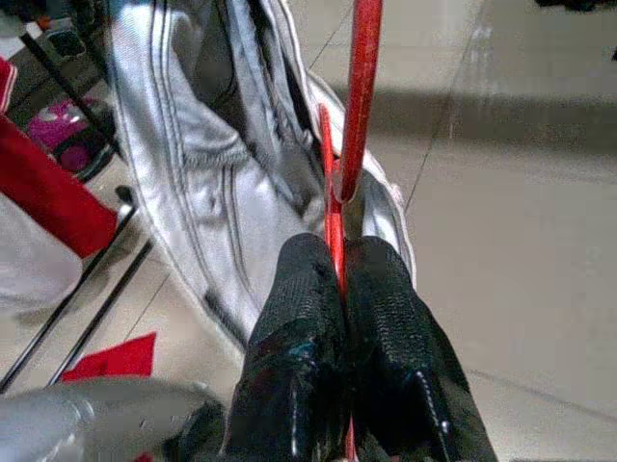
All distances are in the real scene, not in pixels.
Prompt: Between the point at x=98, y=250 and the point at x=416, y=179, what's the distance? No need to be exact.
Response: approx 95 centimetres

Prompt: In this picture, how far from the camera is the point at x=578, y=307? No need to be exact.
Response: Roughly 80 centimetres.

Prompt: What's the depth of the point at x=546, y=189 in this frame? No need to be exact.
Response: 96 centimetres.

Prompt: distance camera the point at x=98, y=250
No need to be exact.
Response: 114 centimetres or so.

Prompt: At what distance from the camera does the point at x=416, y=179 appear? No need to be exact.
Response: I'd estimate 106 centimetres.

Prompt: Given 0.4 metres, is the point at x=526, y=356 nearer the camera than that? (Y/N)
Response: N

